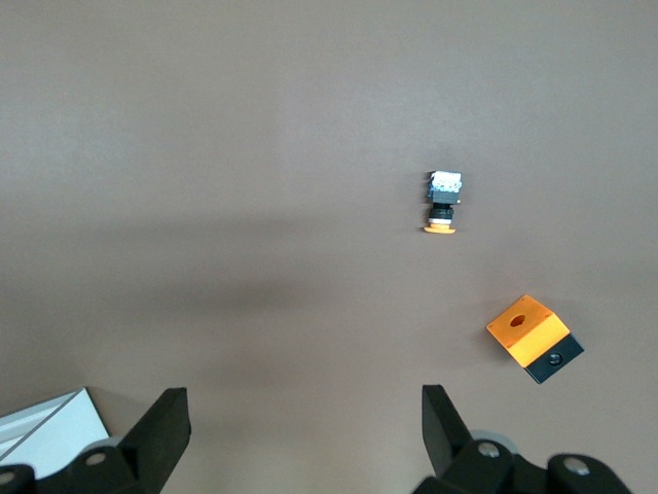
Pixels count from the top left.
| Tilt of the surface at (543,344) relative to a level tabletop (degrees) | 2 |
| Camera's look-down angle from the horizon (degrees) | 78 |
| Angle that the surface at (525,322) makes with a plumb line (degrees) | 2 |
